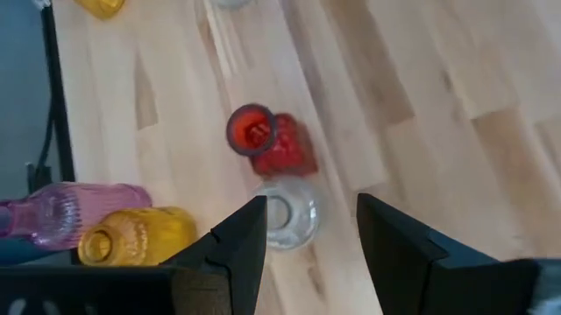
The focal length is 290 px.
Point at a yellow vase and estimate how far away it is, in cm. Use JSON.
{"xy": [138, 236], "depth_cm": 24.5}
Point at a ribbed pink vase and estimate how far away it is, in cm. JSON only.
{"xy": [49, 218], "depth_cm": 23.5}
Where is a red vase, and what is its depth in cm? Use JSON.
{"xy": [267, 136], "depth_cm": 19.9}
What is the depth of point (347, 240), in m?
0.27
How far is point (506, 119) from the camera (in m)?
0.26
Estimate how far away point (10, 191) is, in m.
0.32
